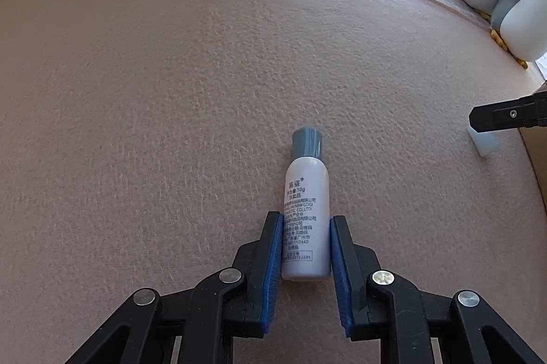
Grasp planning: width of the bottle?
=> Roughly 1.9 cm
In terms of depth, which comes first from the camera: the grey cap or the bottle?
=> The bottle
